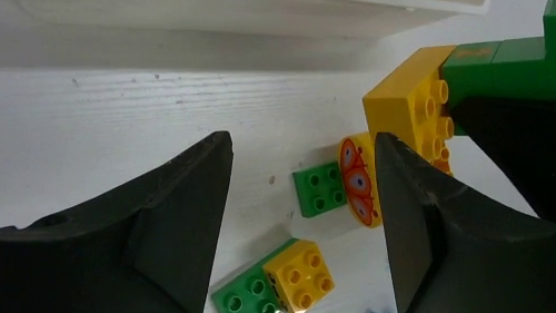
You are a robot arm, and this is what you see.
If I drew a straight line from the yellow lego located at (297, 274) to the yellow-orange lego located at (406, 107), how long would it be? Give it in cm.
14.9 centimeters.
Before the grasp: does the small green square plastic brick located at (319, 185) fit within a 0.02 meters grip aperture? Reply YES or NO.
NO.
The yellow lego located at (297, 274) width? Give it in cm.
3.4 centimeters.
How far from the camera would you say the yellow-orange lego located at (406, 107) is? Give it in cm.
15.5 centimeters.
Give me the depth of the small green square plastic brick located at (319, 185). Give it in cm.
29.4 centimeters.
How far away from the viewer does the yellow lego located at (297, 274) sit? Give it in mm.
255 millimeters.
